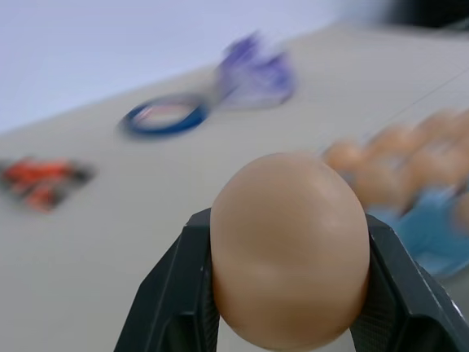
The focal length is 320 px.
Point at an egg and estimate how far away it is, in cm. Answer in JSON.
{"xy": [290, 234], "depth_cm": 6.6}
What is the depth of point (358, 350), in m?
0.076
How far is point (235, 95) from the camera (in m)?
0.468
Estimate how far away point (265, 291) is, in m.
0.066
